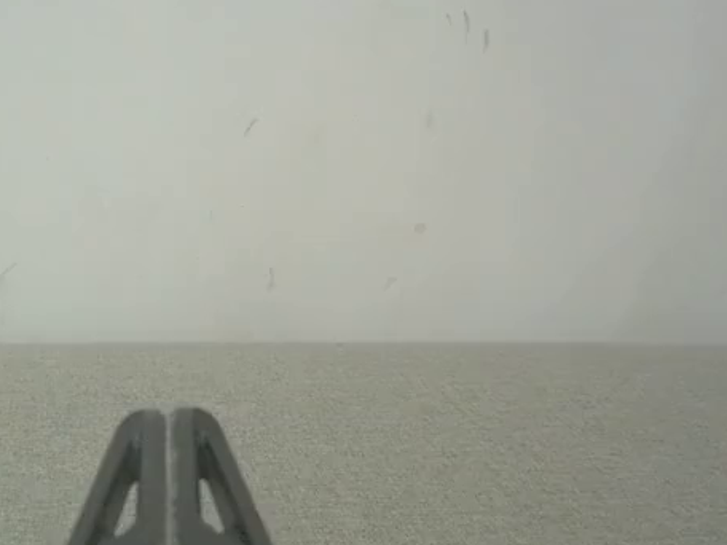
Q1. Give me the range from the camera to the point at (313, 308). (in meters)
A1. ~0.687 m.

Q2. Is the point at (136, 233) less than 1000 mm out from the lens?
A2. Yes.

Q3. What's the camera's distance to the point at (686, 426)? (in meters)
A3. ~0.433 m.

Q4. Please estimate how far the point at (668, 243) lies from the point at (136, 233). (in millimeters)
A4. ~465 mm.

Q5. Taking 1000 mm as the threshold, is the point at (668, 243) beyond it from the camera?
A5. No.

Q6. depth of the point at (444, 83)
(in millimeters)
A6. ~645 mm.

